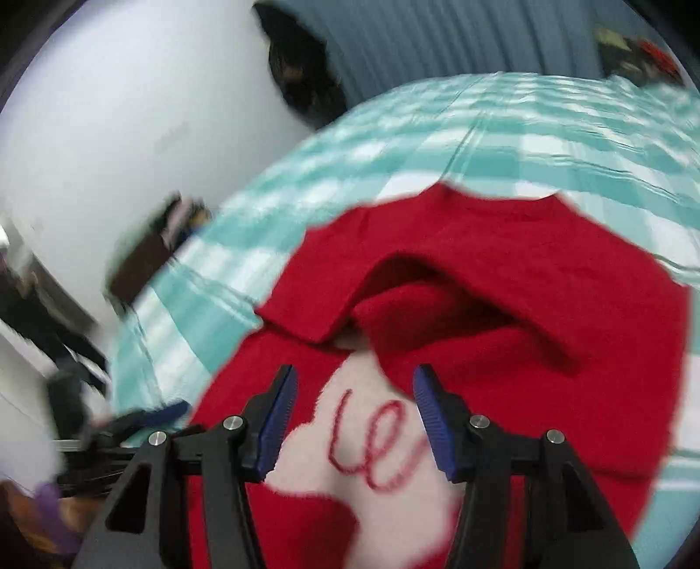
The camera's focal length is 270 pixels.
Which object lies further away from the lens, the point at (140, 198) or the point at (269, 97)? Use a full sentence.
Between the point at (269, 97) and the point at (140, 198), the one that lies farther from the camera is the point at (269, 97).
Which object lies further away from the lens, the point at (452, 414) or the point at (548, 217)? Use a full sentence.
Between the point at (548, 217) and the point at (452, 414), the one that lies farther from the camera is the point at (548, 217).
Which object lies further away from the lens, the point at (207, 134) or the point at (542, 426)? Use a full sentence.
Between the point at (542, 426) and the point at (207, 134), the one that lies farther from the camera is the point at (207, 134).
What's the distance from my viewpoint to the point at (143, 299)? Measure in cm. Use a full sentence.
The point at (143, 299) lies at roughly 50.6 centimeters from the camera.
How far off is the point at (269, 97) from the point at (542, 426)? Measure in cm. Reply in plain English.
Straight-line distance, the point at (542, 426) to the point at (269, 97): 263.2 centimeters.
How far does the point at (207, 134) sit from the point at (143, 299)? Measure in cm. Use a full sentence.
A straight line from the point at (143, 299) to the point at (207, 134) would be 172.5 centimeters long.
